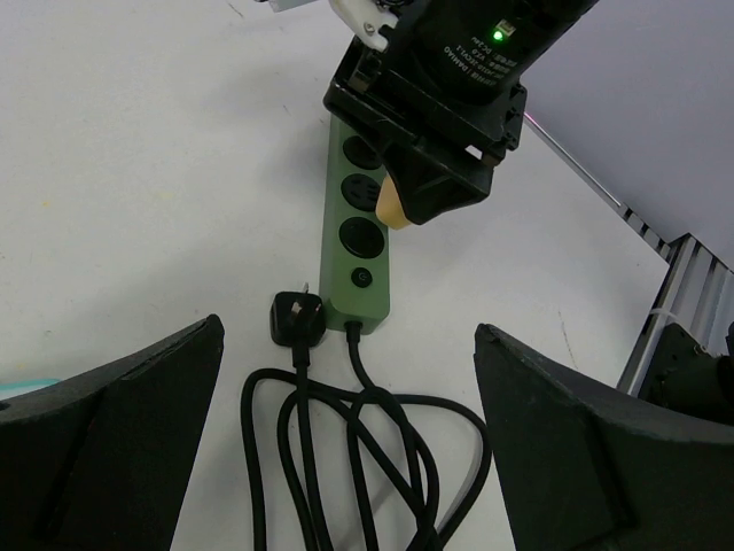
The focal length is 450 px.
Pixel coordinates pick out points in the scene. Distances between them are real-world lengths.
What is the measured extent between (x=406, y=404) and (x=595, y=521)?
0.847 feet

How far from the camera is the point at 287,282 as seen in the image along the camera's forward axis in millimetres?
333

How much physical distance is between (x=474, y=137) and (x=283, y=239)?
178 millimetres

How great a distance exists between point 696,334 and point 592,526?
548mm

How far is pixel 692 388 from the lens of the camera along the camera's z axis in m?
0.387

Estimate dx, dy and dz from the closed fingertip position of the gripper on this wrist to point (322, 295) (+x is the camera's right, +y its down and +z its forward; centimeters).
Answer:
(-2.5, -0.5, 17.5)

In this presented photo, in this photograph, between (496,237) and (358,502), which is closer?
(358,502)

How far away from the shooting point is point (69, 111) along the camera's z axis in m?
0.328

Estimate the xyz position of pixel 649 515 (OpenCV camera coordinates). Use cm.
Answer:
(3.9, 3.2, 6.0)

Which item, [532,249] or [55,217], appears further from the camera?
[532,249]

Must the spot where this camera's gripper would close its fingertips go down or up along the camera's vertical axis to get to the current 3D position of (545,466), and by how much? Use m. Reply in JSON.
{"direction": "down", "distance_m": 0.020}

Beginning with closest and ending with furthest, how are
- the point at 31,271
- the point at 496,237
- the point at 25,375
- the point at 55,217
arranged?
the point at 25,375, the point at 31,271, the point at 55,217, the point at 496,237

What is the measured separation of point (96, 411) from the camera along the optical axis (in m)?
0.081

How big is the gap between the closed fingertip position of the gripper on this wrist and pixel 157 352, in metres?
0.060

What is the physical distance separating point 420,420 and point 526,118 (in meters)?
0.466

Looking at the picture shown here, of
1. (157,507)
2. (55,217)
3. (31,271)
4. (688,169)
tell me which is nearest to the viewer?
(157,507)

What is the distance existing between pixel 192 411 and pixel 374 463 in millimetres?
197

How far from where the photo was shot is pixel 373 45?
0.678 feet

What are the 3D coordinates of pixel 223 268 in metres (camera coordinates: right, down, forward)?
(-0.101, -0.007, 0.318)

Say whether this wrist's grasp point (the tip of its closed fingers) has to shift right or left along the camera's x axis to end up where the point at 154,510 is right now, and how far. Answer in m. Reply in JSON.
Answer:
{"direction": "left", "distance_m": 0.043}

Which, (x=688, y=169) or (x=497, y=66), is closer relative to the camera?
(x=497, y=66)

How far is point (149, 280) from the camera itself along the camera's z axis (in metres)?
0.294

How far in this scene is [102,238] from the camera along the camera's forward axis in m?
0.294

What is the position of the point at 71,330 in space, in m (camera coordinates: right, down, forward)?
(-0.173, 0.030, 0.262)

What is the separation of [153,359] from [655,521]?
3.96 inches

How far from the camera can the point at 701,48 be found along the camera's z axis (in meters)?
0.493

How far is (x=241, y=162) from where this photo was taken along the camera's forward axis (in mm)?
369
